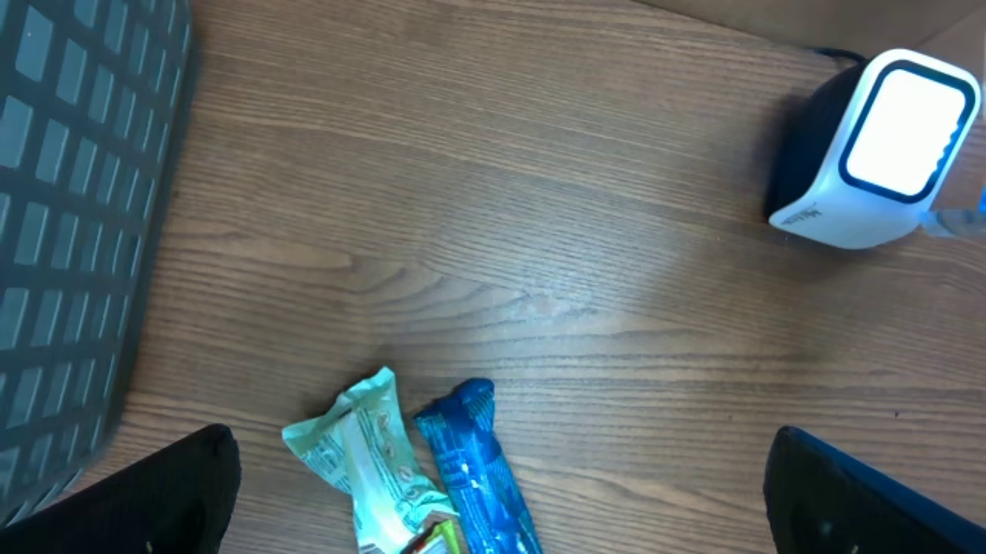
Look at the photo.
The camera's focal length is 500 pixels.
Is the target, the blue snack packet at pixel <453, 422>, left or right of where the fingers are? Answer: Left.
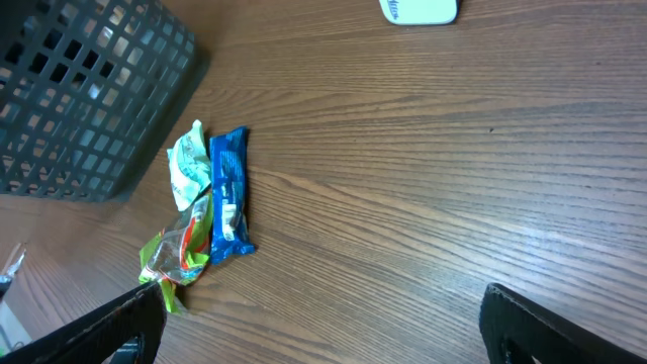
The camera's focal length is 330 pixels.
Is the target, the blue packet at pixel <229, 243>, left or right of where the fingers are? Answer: Left.
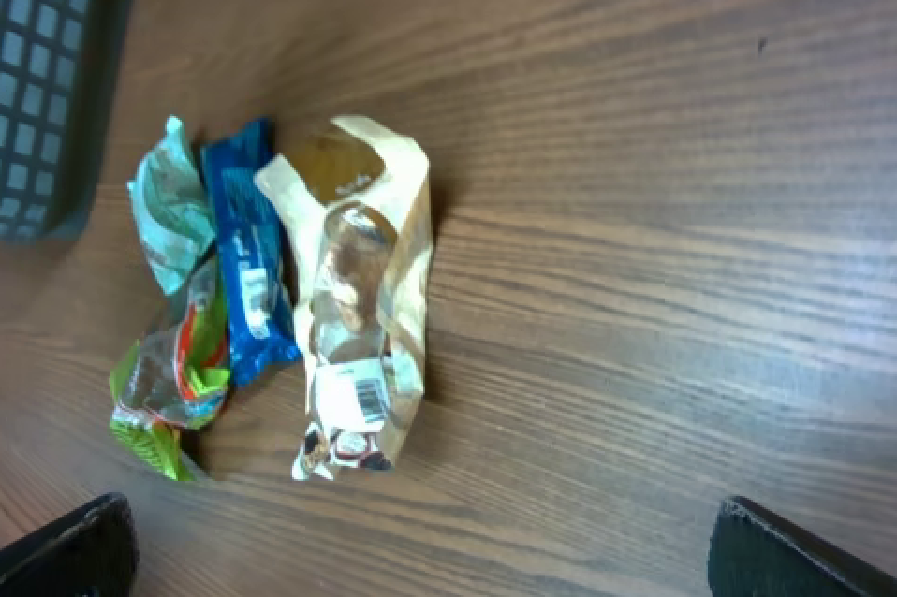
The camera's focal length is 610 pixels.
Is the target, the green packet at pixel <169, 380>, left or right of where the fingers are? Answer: Left.
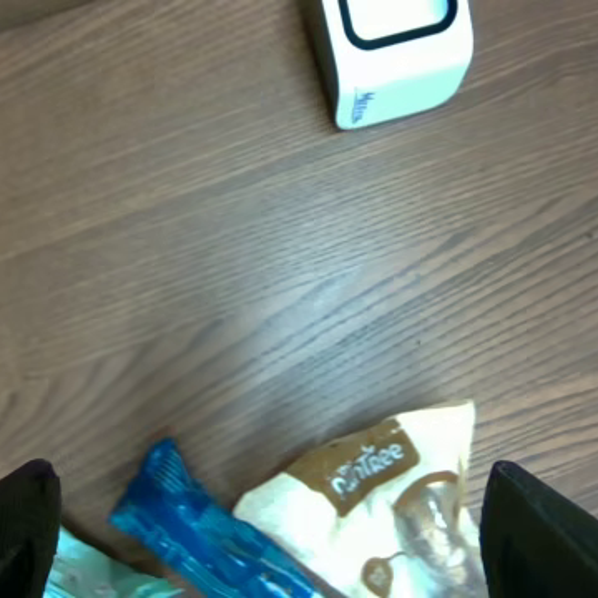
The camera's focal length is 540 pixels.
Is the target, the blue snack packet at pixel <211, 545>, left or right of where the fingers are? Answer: Left.
